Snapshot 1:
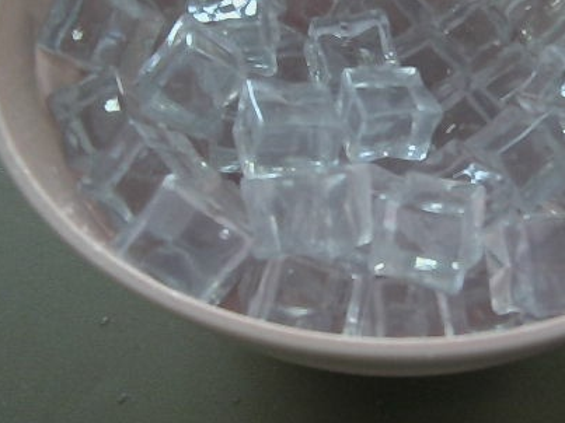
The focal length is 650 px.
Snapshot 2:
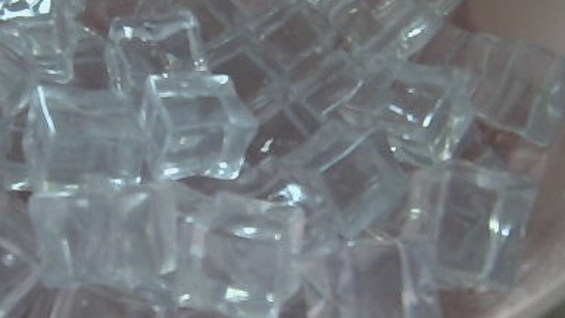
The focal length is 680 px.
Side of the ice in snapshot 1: right.
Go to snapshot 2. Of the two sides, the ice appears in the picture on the left.
